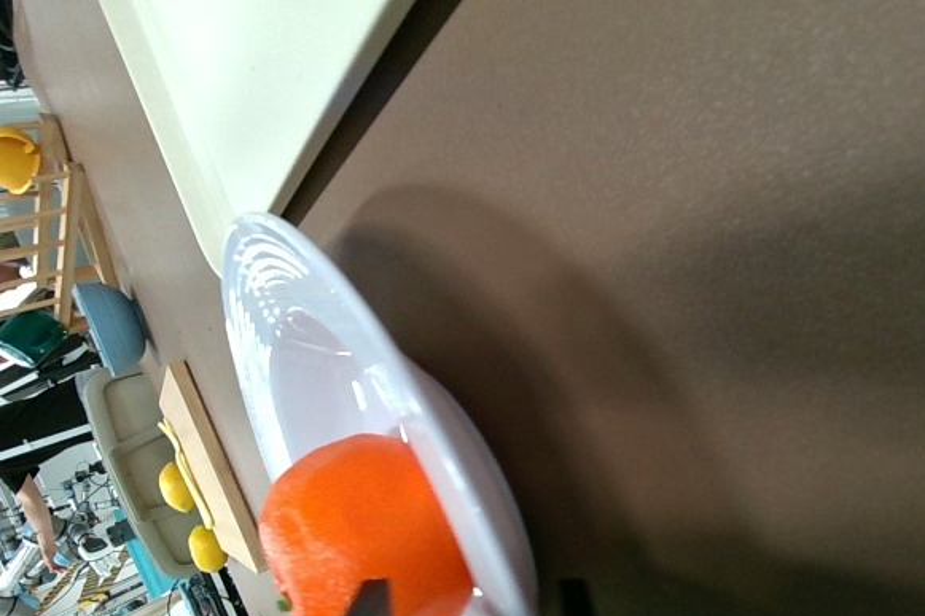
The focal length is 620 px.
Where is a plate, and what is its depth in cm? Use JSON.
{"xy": [323, 374], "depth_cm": 21.9}
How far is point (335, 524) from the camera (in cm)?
15.8
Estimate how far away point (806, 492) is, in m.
0.104
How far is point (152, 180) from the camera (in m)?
0.463
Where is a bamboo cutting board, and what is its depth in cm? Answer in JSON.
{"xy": [182, 405], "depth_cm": 65.9}
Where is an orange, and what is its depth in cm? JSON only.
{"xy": [352, 516], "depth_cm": 15.9}
